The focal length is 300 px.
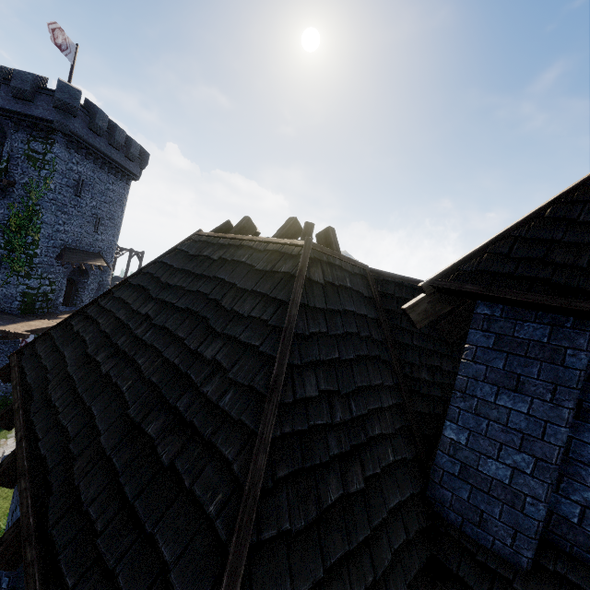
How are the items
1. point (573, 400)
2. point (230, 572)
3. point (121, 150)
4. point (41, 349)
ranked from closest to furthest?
point (230, 572)
point (573, 400)
point (41, 349)
point (121, 150)

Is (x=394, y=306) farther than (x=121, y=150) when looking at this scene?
No

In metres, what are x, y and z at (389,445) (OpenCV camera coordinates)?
(1.06, 1.68, 3.30)

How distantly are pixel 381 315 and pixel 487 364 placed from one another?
1462mm

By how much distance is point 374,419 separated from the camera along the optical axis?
3301 millimetres

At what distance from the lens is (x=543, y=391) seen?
2881 millimetres

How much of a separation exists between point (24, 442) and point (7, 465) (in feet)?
1.59

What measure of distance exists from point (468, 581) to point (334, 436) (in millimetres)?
2030

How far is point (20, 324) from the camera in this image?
2014 centimetres

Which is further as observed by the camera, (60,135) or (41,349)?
(60,135)

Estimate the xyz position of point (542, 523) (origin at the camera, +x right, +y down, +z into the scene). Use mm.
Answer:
(2330, 2148, 2777)

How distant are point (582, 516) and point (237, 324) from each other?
3748mm

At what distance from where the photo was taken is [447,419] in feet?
11.3

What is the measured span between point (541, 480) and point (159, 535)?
336 cm

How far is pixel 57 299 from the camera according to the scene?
25.0 metres

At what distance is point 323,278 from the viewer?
11.7 feet

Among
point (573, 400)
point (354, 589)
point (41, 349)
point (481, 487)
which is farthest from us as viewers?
point (41, 349)

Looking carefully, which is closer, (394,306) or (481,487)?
(481,487)

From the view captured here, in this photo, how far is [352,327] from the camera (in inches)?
144

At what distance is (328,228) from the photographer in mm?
4539

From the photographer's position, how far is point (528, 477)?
2863 mm

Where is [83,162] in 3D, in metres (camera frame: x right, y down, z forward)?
(-17.46, -10.92, 24.34)

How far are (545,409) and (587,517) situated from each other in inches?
38.6
